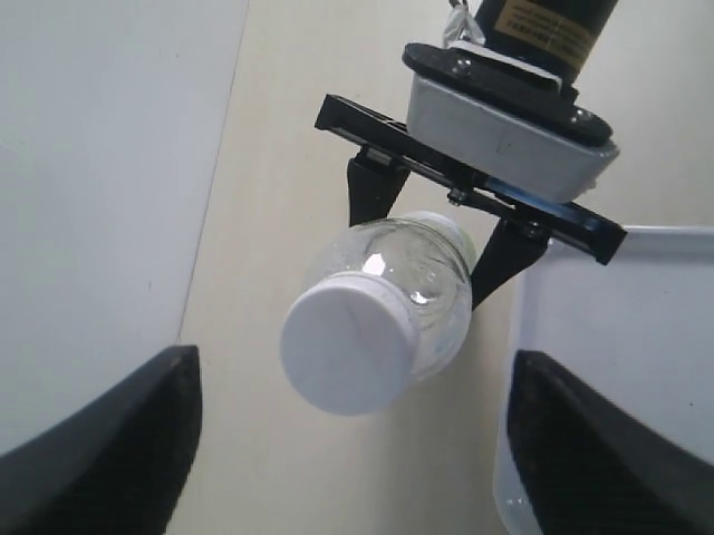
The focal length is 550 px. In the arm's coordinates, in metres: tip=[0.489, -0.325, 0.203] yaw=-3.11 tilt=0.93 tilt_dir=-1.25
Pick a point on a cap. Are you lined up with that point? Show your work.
Cap: at (347, 349)
Spot straight below the gripper: (508, 494)
Offset right in the picture ≈ -0.012 m
Offset up in the picture ≈ 0.016 m
Picture right, in the arm's axes = (cos(yaw), sin(yaw)) = (cos(-3.11), sin(-3.11)) = (-1.000, -0.032)
Picture up, in the arm's axes = (-sin(yaw), cos(yaw)) = (0.032, -1.000)
Move = offset right × picture right + offset up × picture up = -0.012 × (-1.000, -0.032) + 0.016 × (0.032, -1.000) = (0.013, -0.016) m
Goal = tip + move = (0.489, -0.325) + (0.013, -0.016) = (0.502, -0.341) m
Distance to move = √(0.013² + (-0.016)²) = 0.021 m
Lined up (within 0.02 m)? 0.021 ≥ 0.02, so no
